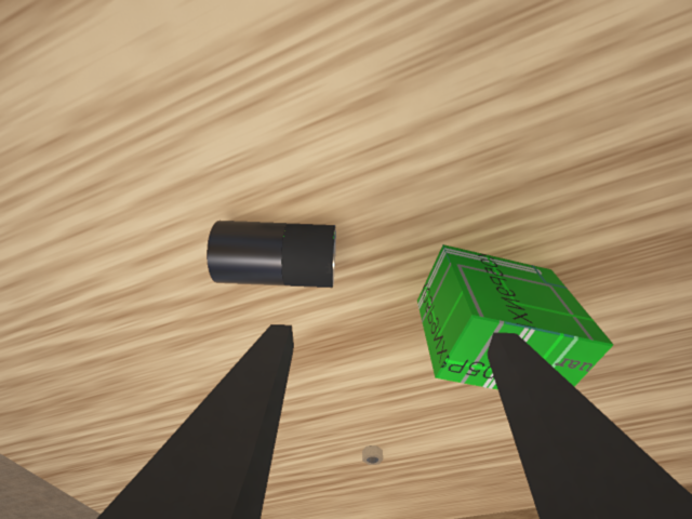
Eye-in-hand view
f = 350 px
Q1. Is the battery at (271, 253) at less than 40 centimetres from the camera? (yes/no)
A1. yes

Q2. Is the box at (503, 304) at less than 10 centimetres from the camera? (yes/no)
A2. no

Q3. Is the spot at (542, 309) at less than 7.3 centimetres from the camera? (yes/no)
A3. no

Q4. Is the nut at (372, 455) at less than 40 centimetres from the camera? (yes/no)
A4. yes

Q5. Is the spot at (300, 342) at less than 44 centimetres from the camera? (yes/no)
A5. yes

